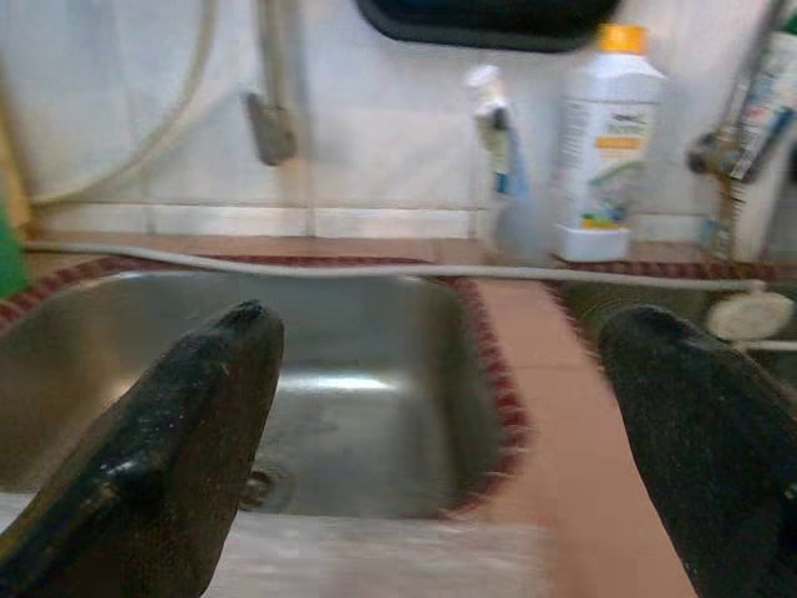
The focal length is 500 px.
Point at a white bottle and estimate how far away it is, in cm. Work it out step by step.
Location: (613, 94)
Endpoints: (577, 261), (628, 25)
Size in the image = sqrt((628 - 577)**2 + (261 - 25)**2) = 241 px
Real size ~ 22.8 cm
Distance = focal length * real size / size in the image = 500 * 22.8 / 241 = 47.3 cm
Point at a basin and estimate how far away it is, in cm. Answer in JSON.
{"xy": [386, 426], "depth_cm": 53.3}
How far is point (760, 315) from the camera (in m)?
0.53
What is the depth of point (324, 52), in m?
0.52
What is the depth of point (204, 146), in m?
0.56
